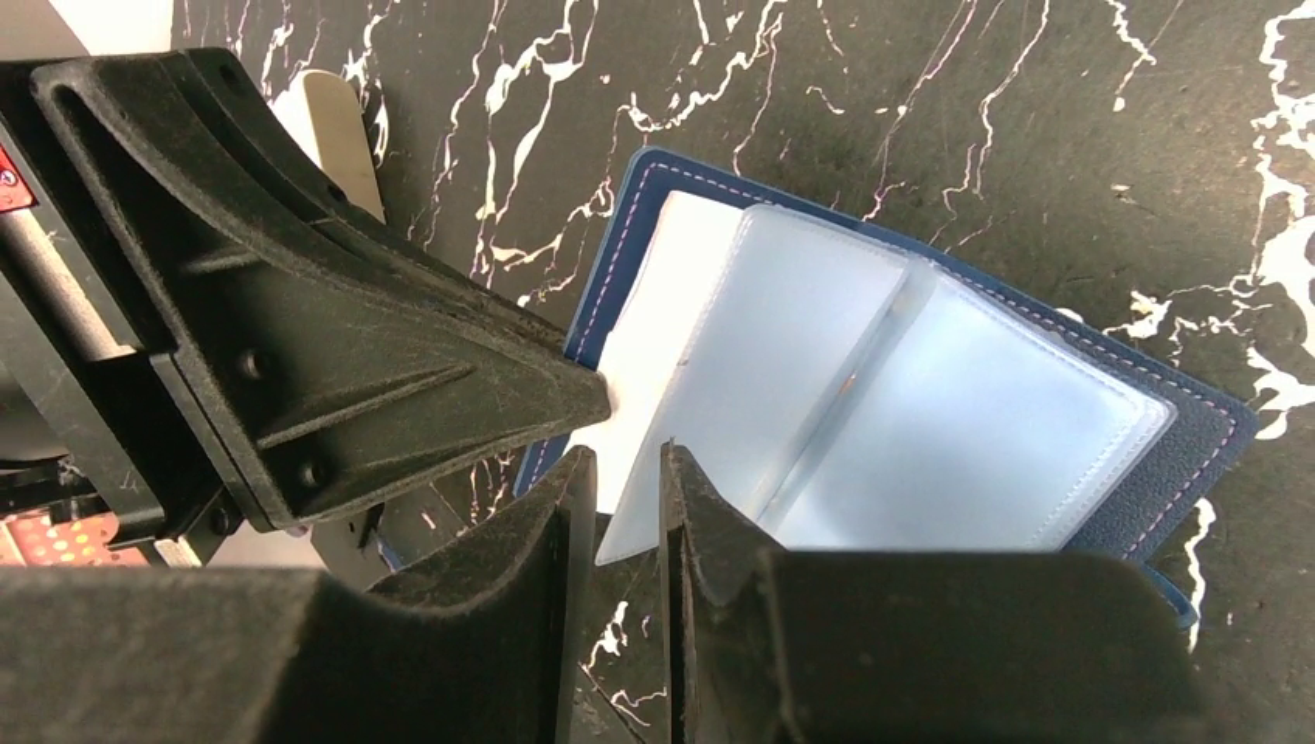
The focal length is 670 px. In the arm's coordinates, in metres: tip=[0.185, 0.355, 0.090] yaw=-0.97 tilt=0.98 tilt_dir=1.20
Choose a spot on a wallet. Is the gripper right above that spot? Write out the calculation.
Wallet: at (906, 414)
Where the gripper would land: (785, 414)
Offset right in the image ~ 0.045 m
Offset up in the image ~ 0.007 m
Image right, in the arm's axes = (cos(yaw), sin(yaw)) = (cos(-0.97), sin(-0.97)) = (0.565, -0.825)
Image up, in the arm's axes = (-sin(yaw), cos(yaw)) = (0.825, 0.565)
Move = offset right * image right + offset up * image up = 0.045 * (0.565, -0.825) + 0.007 * (0.825, 0.565) = (0.031, -0.033) m
Goal = tip + move = (0.185, 0.355) + (0.031, -0.033) = (0.216, 0.322) m
Length of the move = sqrt(0.031**2 + (-0.033)**2) = 0.045 m
Lined up (within 0.02 m)? 0.045 >= 0.02, so no
